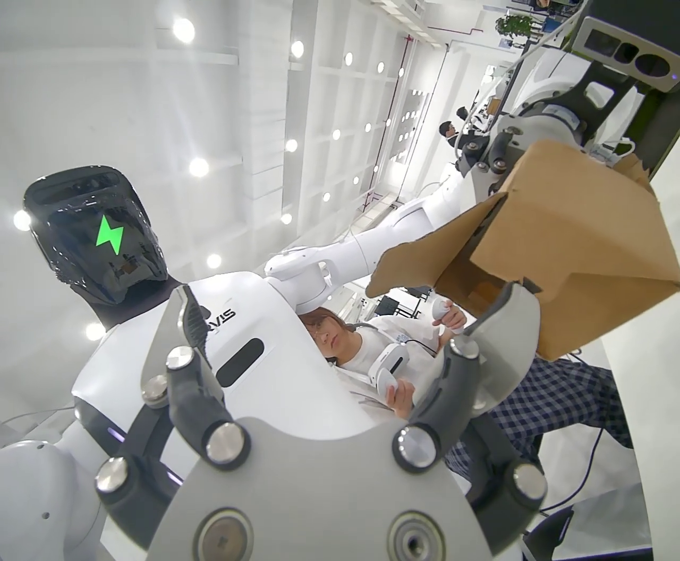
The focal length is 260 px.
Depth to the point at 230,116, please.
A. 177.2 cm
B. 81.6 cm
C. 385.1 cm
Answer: C.
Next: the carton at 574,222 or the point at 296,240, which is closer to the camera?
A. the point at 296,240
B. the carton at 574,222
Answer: B.
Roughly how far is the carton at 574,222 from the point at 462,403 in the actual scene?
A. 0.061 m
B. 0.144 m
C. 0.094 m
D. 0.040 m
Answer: C.
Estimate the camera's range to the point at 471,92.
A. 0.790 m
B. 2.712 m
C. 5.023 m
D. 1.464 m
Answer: C.
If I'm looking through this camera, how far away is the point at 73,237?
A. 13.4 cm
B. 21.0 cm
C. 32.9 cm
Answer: C.
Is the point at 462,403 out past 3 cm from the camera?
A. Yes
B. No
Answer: A.
